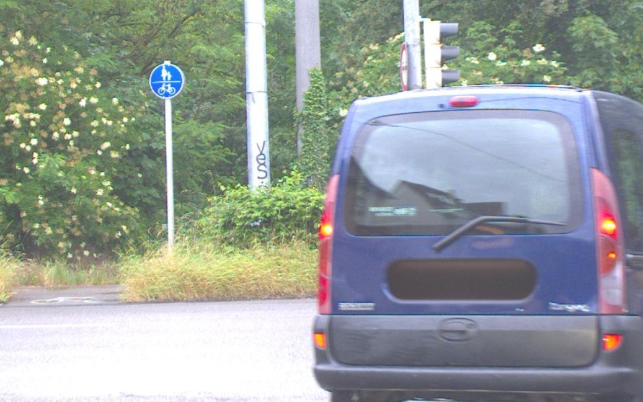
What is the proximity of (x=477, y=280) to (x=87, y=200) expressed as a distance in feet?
69.6

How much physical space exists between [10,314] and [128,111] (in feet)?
34.7

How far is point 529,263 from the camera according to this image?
383 inches

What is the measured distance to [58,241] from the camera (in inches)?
1227

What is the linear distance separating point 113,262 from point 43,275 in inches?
45.3

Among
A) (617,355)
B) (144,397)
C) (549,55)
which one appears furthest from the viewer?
(549,55)

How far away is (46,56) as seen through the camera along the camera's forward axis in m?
31.0

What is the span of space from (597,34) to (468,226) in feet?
81.1

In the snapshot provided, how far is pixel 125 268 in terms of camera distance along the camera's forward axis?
29942 mm

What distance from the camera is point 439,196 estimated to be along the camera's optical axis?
9962mm

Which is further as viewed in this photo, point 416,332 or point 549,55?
point 549,55

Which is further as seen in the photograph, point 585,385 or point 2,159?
point 2,159

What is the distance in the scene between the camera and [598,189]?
31.3ft

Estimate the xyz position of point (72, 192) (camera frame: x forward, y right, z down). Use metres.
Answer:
(30.54, -3.58, -0.12)

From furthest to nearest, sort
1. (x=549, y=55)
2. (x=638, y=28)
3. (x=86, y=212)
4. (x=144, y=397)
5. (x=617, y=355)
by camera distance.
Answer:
1. (x=638, y=28)
2. (x=549, y=55)
3. (x=86, y=212)
4. (x=144, y=397)
5. (x=617, y=355)

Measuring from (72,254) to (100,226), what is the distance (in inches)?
22.3

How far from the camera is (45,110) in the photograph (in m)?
30.3

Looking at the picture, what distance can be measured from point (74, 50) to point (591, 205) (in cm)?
2245

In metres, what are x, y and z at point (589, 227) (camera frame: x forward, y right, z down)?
(9.70, 1.22, 0.12)

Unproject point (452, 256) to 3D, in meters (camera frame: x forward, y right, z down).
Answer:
(9.76, 0.60, 0.25)

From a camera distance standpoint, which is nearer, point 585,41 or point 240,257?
point 240,257

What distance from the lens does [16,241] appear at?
3051 cm

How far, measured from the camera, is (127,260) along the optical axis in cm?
3028
